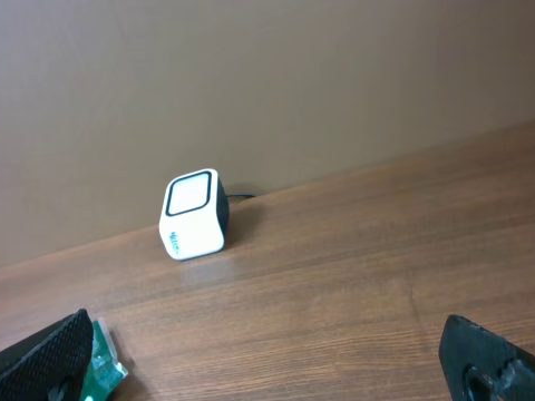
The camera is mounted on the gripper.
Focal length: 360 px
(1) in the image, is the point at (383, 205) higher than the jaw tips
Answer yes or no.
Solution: yes
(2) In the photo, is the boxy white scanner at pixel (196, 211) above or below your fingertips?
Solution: above
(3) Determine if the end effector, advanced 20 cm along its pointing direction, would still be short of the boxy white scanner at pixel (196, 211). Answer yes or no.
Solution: yes
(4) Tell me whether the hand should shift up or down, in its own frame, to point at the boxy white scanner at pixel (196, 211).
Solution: down
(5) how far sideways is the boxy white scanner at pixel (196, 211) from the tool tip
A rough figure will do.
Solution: 0.10 m left
